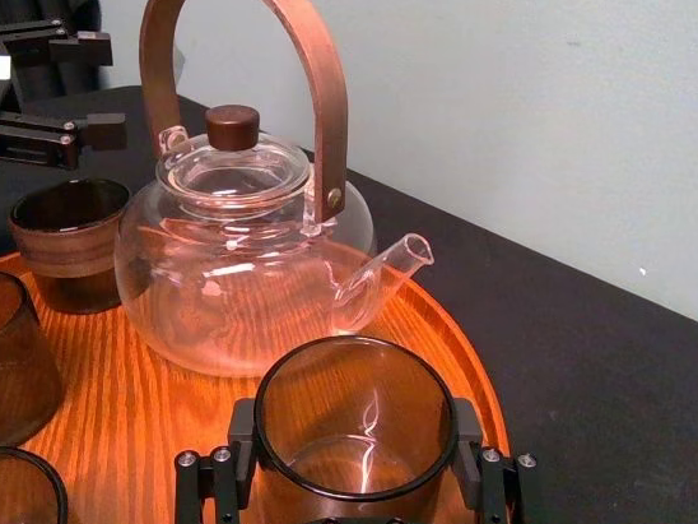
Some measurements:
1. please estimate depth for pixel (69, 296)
29.3 centimeters.
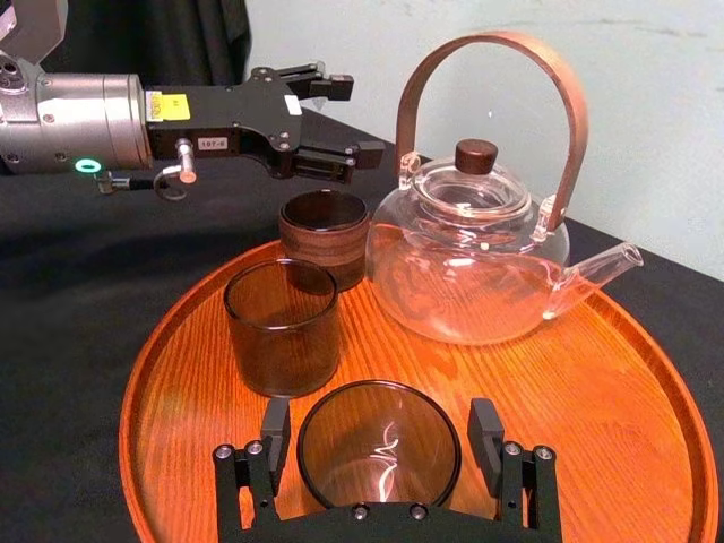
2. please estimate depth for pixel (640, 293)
36.5 centimeters.
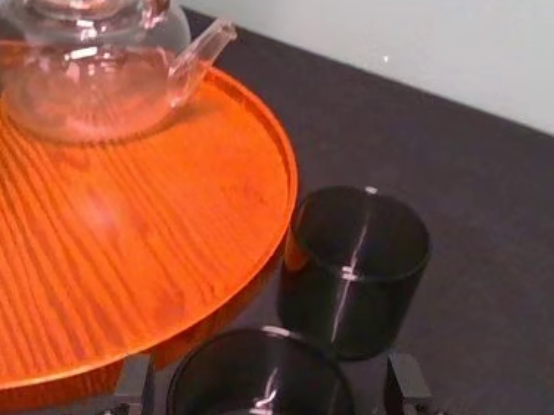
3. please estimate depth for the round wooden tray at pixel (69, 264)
31.0 centimeters.
